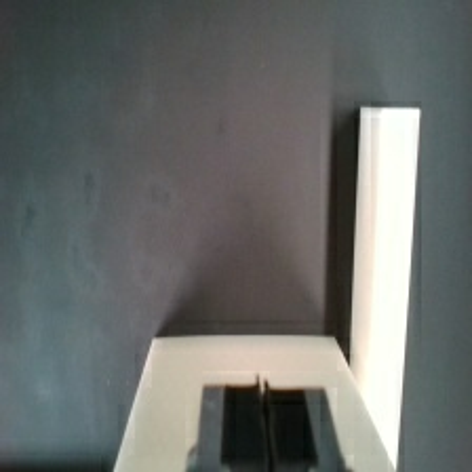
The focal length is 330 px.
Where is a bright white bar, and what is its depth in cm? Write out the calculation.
Location: (388, 135)
Edges: (355, 283), (408, 286)
Apparent span = √((408 - 355)² + (286 - 283)²) = 53 px
Actual span ≈ 3.0 cm
Distance from the camera = focal length × actual span / apparent span = 330 × 3.0 / 53 = 18.7 cm
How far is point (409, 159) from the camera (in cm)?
18.1
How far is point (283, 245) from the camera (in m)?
0.215
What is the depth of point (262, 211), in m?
0.212
